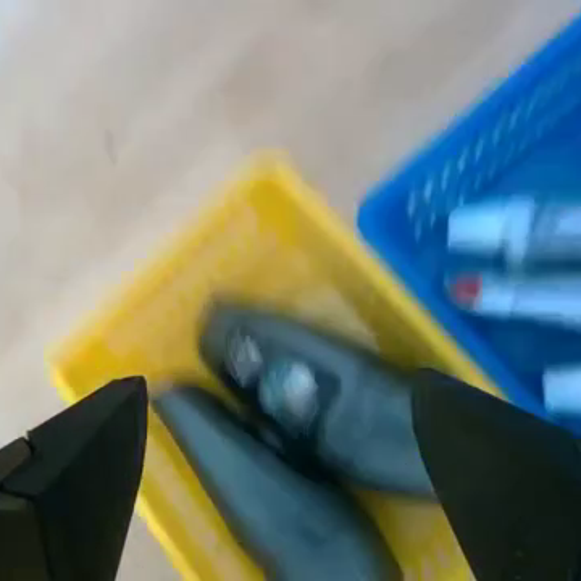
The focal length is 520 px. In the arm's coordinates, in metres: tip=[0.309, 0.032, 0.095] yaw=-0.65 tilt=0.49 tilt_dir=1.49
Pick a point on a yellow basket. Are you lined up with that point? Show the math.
Yellow basket: at (312, 276)
Going straight down, the gripper lands at: (318, 362)
Gap right in the image ≈ -0.006 m
Gap up in the image ≈ 0.033 m
Image right, in the arm's axes = (cos(yaw), sin(yaw)) = (cos(-0.65), sin(-0.65)) = (0.796, -0.605)
Image up, in the arm's axes = (-sin(yaw), cos(yaw)) = (0.605, 0.796)
Move = gap right × image right + gap up × image up = -0.006 × (0.796, -0.605) + 0.033 × (0.605, 0.796) = (0.015, 0.030) m
Target = tip + move = (0.309, 0.032) + (0.015, 0.030) = (0.324, 0.062) m
Length of the move = √(0.015² + 0.030²) = 0.034 m
Lined up (within 0.02 m)? 0.034 ≥ 0.02, so no
